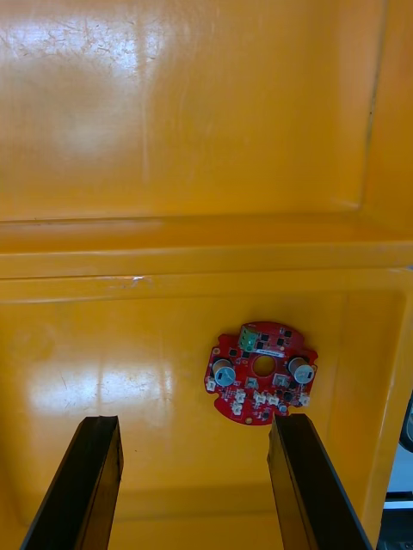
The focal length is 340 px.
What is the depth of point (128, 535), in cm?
32.8
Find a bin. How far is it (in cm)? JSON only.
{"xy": [129, 369], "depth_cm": 28.1}
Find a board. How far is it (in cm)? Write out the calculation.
Location: (261, 383)
Edges: (208, 361), (311, 385)
Apparent span = sqrt((311 - 208)^2 + (385 - 361)^2) = 106 px
True span ≈ 8.9 cm
Distance = focal length * true span / apparent span = 340 * 8.9 / 106 = 28.5 cm
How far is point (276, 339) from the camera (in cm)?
27.3
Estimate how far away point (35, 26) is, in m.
0.201
